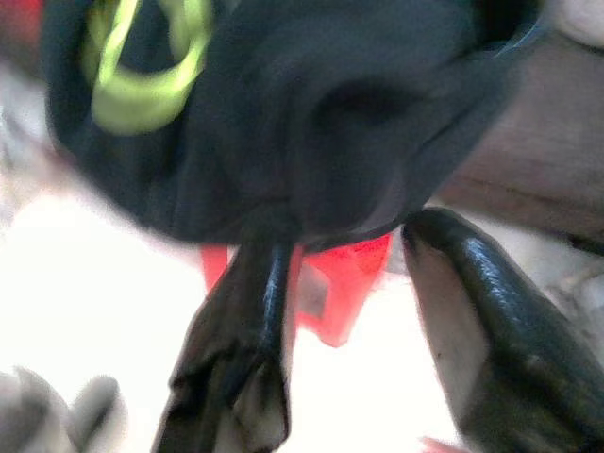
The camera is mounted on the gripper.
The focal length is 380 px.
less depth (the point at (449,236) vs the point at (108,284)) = The point at (449,236)
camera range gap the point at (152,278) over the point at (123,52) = 74.1 cm
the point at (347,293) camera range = 52.5 cm
